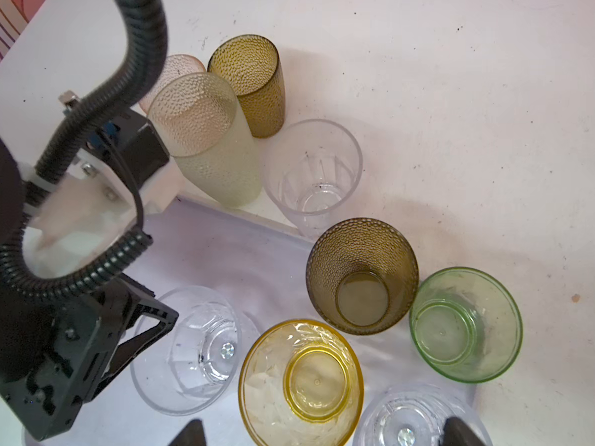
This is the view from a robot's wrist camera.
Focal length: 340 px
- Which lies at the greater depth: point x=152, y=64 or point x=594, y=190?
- point x=594, y=190
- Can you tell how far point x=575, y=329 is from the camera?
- ~0.272 metres
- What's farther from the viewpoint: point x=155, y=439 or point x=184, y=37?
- point x=184, y=37
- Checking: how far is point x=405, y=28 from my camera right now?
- ~0.427 metres
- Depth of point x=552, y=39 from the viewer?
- ~0.382 metres
